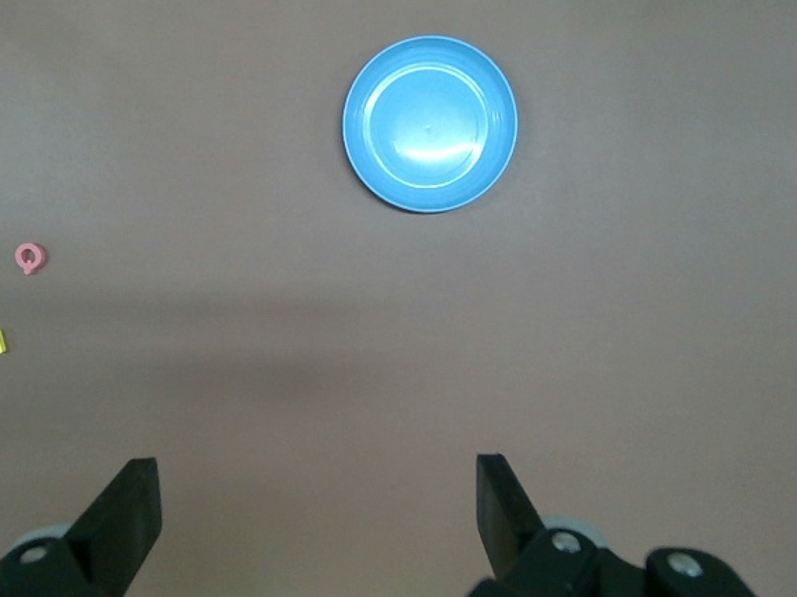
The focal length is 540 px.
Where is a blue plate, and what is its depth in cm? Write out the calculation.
Pixel: (430, 121)
Edges: (429, 36), (429, 212)
Span in pixels = 212 - 36 = 176 px
Actual span ~ 19.6 cm
Depth = focal length * actual span / span in pixels = 540 * 19.6 / 176 = 60.1 cm
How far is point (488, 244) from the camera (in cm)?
63.9
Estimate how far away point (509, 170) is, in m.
0.631
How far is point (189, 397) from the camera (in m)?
0.667
